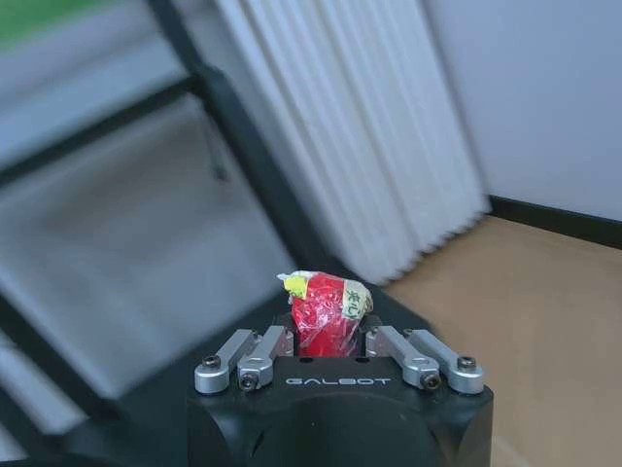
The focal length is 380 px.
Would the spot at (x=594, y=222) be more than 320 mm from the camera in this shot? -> yes
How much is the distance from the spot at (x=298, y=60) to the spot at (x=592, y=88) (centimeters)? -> around 51.7 cm
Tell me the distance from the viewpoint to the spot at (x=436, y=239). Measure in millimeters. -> around 935 mm
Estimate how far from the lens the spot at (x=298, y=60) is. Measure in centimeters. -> around 73.9 cm
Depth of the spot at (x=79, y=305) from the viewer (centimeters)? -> around 81.1 cm
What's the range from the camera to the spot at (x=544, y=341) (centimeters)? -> around 63.5 cm
